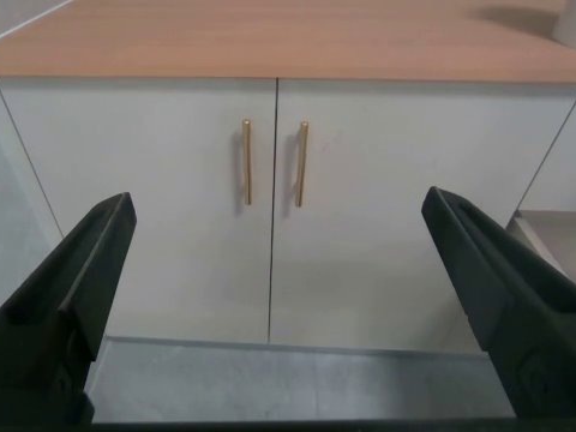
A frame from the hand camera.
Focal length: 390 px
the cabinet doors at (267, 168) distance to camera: 585mm.
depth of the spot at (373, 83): 497mm.
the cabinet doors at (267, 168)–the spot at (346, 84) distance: 166mm.
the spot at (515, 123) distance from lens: 542mm.
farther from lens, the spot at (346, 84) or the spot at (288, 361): The spot at (288, 361).
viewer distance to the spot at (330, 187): 610mm.
